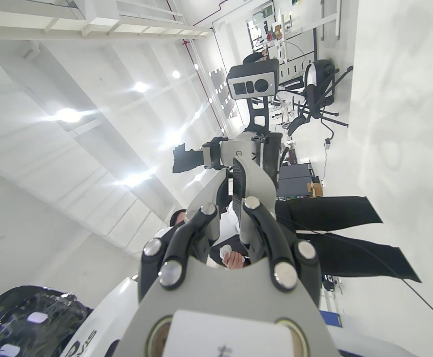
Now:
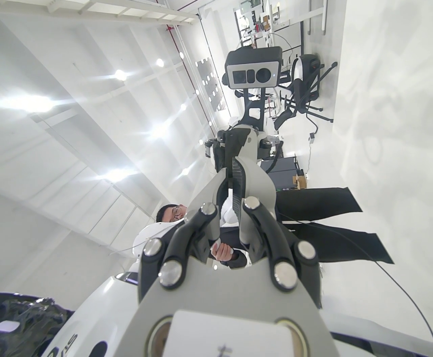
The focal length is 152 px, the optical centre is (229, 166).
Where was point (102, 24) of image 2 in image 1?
[125, 42]
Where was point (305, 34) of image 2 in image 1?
[318, 41]
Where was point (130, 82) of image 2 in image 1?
[149, 94]
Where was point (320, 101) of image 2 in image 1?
[335, 106]
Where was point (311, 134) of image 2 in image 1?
[326, 139]
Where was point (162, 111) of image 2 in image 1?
[177, 119]
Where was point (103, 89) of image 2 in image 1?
[125, 100]
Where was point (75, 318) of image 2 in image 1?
[94, 316]
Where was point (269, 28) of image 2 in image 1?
[281, 37]
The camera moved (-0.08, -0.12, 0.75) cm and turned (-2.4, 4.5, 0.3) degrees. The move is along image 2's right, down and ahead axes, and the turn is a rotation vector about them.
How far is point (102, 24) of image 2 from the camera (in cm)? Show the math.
Match in image 1: (125, 42)
Lens distortion: small
With the camera's turn undone = (125, 42) rotated by (2.4, -4.5, -0.3) degrees = (101, 23)
Disparity in x = 101 - 102 = -1 px, too small to triangulate
Depth by eye ~ 337.3 cm
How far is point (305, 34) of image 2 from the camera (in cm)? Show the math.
Match in image 1: (318, 41)
Lens distortion: small
With the camera's turn undone = (318, 41) rotated by (2.4, -4.5, -0.3) degrees = (305, 35)
Disparity in y = 35 - 34 = 1 px, too small to triangulate
Depth by eye ~ 249.8 cm
